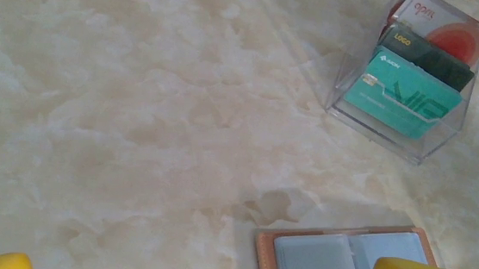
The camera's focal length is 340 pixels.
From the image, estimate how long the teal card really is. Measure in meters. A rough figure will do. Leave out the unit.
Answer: 0.08
